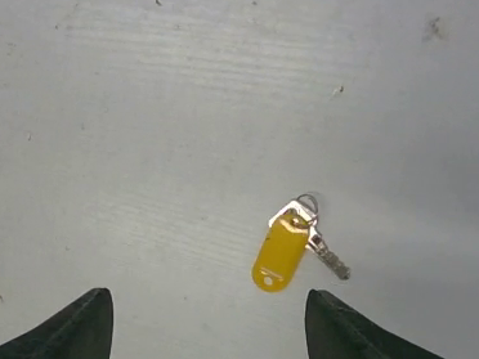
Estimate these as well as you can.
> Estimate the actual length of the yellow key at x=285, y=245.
approximately 0.048 m
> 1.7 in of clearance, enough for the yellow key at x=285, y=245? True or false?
true
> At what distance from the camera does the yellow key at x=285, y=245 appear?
approximately 0.287 m
